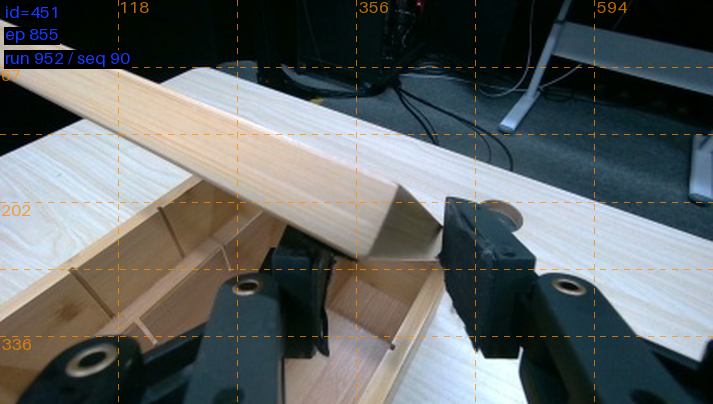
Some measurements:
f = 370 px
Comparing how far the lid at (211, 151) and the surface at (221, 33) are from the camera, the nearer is the lid at (211, 151).
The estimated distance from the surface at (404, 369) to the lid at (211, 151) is 9 inches.
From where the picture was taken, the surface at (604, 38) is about 62 inches away.
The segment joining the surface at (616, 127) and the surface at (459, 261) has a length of 83 inches.
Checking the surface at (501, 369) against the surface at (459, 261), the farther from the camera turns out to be the surface at (501, 369).
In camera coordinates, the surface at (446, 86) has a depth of 78 inches.
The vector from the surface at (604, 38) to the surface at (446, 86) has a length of 28 inches.
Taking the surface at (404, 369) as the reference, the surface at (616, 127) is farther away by 59 inches.
